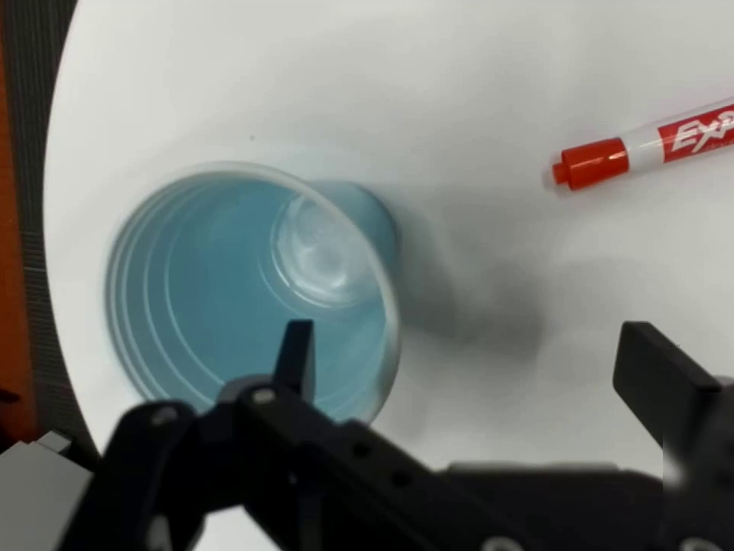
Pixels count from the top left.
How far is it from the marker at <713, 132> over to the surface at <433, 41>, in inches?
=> ~4.6 inches.
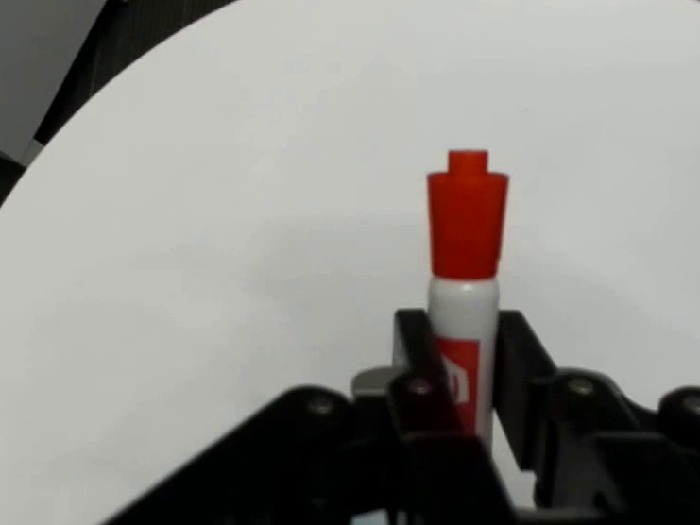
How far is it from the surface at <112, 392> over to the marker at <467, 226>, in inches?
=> ~12.3 inches.
